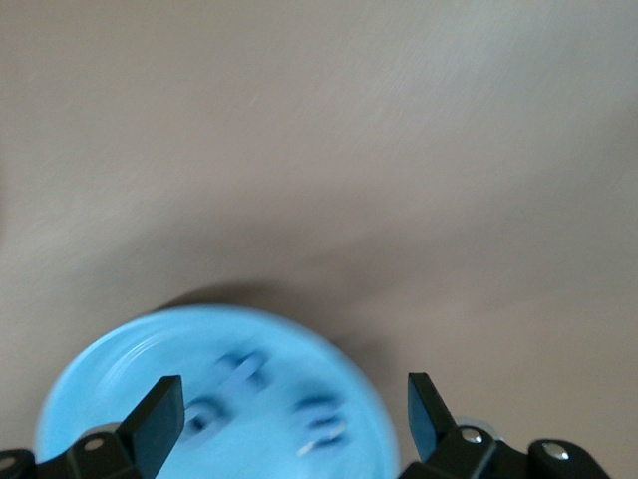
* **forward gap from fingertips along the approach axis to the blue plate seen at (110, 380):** 5 cm
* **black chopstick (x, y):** Not in this picture
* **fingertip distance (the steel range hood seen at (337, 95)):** Not in view
